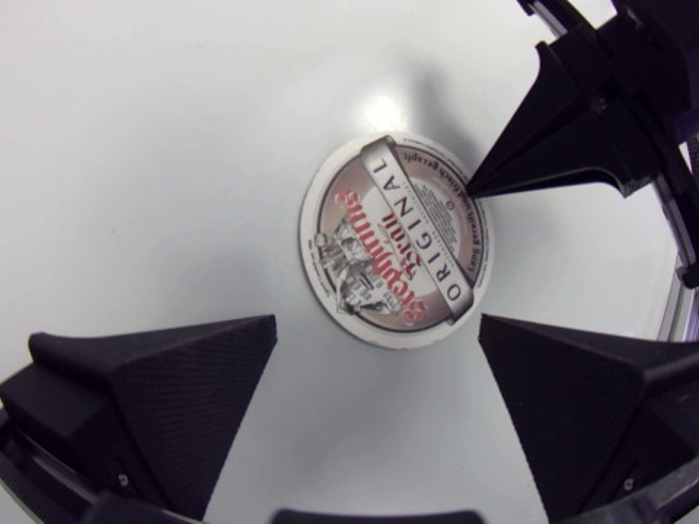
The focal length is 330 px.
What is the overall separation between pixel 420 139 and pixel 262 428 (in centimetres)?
15.2

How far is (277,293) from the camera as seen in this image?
129mm

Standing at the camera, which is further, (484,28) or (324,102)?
(484,28)

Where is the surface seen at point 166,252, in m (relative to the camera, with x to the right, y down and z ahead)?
(-0.071, -0.002, 0.115)

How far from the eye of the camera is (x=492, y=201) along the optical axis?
167mm

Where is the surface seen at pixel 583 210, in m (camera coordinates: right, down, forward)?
(0.173, -0.036, 0.199)

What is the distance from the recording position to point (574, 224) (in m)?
0.19

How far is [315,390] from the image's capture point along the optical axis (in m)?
0.13

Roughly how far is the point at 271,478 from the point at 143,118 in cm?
16.4

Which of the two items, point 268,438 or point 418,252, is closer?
point 268,438

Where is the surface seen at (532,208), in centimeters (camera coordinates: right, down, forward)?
(11.1, -3.1, 17.8)

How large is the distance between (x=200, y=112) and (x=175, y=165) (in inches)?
0.99

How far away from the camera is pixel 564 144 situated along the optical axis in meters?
0.10

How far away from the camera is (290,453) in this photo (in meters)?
0.13

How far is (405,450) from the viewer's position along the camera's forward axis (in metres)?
0.14

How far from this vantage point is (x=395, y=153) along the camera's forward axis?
0.15m

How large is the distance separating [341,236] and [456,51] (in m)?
0.14

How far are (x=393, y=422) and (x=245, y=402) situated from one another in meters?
0.08

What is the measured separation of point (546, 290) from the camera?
0.589 feet

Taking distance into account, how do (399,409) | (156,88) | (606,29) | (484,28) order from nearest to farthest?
(606,29) < (156,88) < (399,409) < (484,28)

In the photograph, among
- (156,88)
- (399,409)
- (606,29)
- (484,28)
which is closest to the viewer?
(606,29)

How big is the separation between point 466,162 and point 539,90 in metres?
0.06

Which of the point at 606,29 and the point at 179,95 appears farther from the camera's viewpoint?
the point at 179,95
